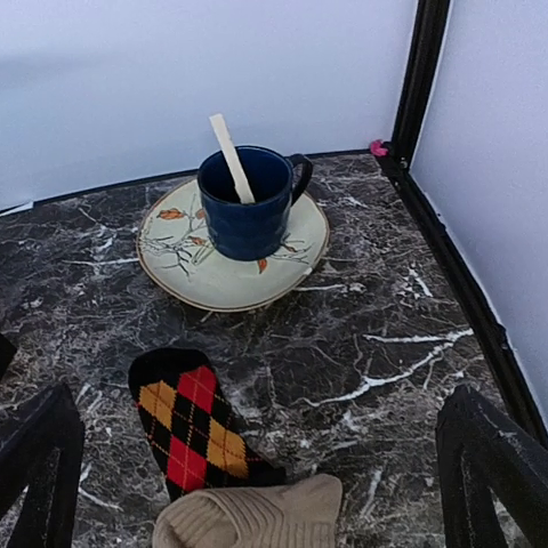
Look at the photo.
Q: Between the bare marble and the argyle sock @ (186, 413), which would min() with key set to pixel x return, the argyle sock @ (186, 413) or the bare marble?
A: the argyle sock
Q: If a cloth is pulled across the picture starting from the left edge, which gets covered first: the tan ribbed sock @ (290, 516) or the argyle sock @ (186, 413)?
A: the argyle sock
